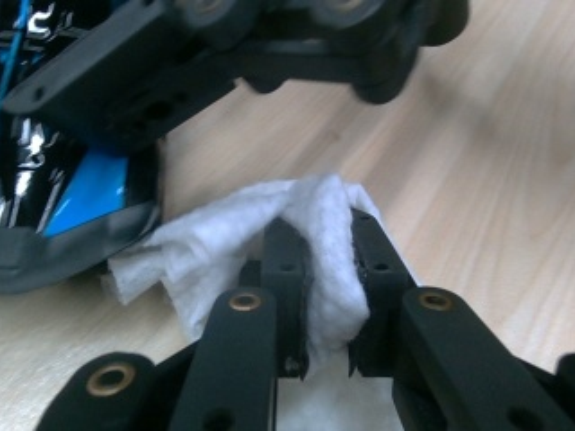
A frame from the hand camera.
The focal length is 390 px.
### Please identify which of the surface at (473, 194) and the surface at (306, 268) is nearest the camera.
The surface at (306, 268)

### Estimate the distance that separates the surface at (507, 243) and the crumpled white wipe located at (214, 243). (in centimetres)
11 cm

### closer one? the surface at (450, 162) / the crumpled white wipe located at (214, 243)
The crumpled white wipe located at (214, 243)

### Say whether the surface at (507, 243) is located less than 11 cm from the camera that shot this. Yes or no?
No

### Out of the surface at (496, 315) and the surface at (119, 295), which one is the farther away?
The surface at (496, 315)

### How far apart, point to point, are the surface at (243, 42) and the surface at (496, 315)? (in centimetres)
12 cm

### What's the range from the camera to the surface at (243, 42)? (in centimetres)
6 cm

